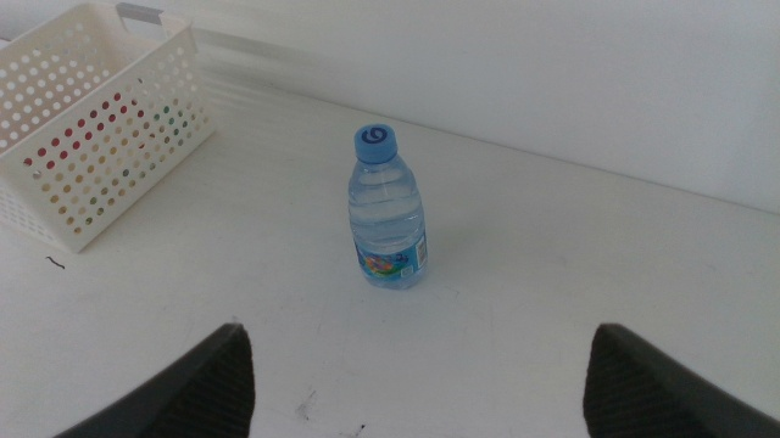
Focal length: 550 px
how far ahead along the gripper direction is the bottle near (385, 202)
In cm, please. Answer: 31 cm
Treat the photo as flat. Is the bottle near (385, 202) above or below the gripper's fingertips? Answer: above
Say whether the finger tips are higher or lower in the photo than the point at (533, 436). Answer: higher
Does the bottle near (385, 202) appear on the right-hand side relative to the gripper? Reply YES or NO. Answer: NO
